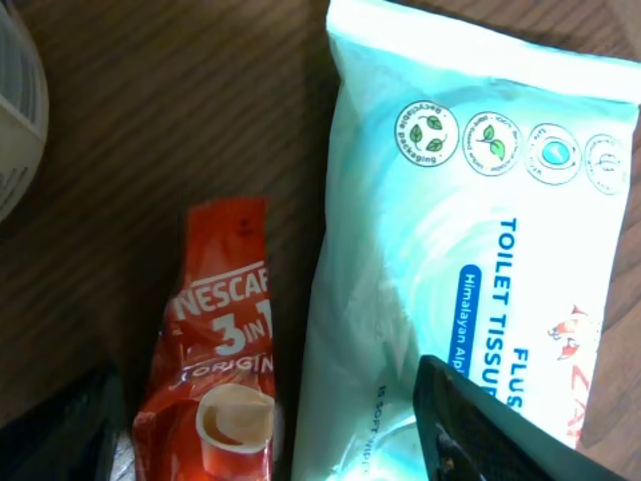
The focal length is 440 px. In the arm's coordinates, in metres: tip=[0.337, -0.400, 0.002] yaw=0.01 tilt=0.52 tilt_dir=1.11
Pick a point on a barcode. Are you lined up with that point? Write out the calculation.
Barcode: pixel (10, 68)
Spot straight below the gripper: (258, 397)
Gap right in the picture ≈ -0.043 m
Gap up in the picture ≈ 0.059 m
Picture right, in the arm's axes = (cos(yaw), sin(yaw)) = (cos(0.01), sin(0.01)) = (1.000, 0.010)
Picture up, in the arm's axes = (-sin(yaw), cos(yaw)) = (-0.010, 1.000)
Move = gap right · picture right + gap up · picture up = -0.043 · (1.000, 0.010) + 0.059 · (-0.010, 1.000) = (-0.044, 0.059) m
Goal = tip + move = (0.337, -0.400) + (-0.044, 0.059) = (0.293, -0.341) m
Length of the move = √((-0.044)² + 0.059²) = 0.074 m
Lined up (within 0.02 m)? 0.074 ≥ 0.02, so no
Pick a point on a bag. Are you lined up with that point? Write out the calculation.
Bag: pixel (486, 119)
Spot straight below the gripper: (258, 397)
Gap right in the picture ≈ 0.048 m
Gap up in the picture ≈ 0.062 m
Picture right, in the arm's axes = (cos(yaw), sin(yaw)) = (cos(0.01), sin(0.01)) = (1.000, 0.010)
Picture up, in the arm's axes = (-sin(yaw), cos(yaw)) = (-0.010, 1.000)
Move = gap right · picture right + gap up · picture up = 0.048 · (1.000, 0.010) + 0.062 · (-0.010, 1.000) = (0.047, 0.062) m
Goal = tip + move = (0.337, -0.400) + (0.047, 0.062) = (0.384, -0.338) m
Length of the move = √(0.047² + 0.062²) = 0.078 m
Lined up (within 0.02 m)? 0.078 ≥ 0.02, so no
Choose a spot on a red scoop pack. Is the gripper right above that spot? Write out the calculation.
Red scoop pack: pixel (204, 420)
Spot straight below the gripper: (258, 397)
Gap right in the picture ≈ -0.014 m
Gap up in the picture ≈ 0.003 m
Picture right, in the arm's axes = (cos(yaw), sin(yaw)) = (cos(0.01), sin(0.01)) = (1.000, 0.010)
Picture up, in the arm's axes = (-sin(yaw), cos(yaw)) = (-0.010, 1.000)
Move = gap right · picture right + gap up · picture up = -0.014 · (1.000, 0.010) + 0.003 · (-0.010, 1.000) = (-0.014, 0.003) m
Goal = tip + move = (0.337, -0.400) + (-0.014, 0.003) = (0.323, -0.397) m
Length of the move = √((-0.014)² + 0.003²) = 0.014 m
Lined up (within 0.02 m)? 0.014 < 0.02, so yes
